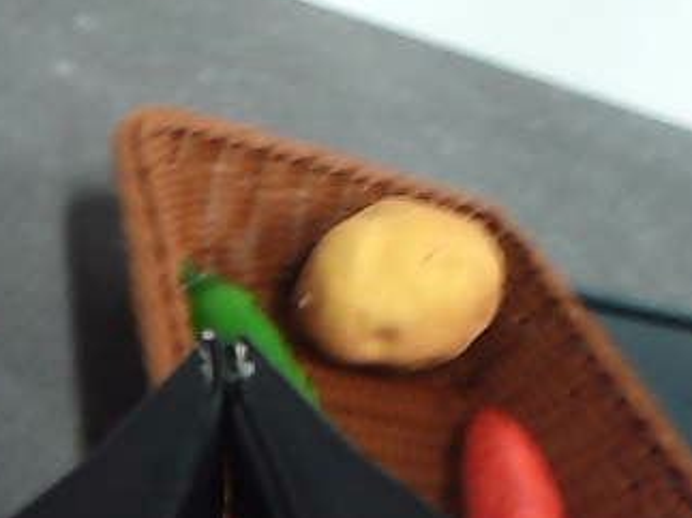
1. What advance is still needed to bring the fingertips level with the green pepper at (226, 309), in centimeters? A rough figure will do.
17 centimeters.
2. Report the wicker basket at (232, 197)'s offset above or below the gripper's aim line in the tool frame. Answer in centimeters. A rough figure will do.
Down: 8 centimeters.
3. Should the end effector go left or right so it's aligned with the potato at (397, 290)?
Right.
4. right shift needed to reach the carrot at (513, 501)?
Yes.
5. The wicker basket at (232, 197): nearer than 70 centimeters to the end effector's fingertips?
Yes.
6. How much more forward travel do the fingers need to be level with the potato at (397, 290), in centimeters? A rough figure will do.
20 centimeters.
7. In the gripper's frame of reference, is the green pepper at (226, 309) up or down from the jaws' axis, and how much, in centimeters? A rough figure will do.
Down: 8 centimeters.
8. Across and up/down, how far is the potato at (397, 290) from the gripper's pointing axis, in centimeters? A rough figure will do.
Right: 6 centimeters, then down: 9 centimeters.
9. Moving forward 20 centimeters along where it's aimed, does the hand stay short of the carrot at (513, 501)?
No.
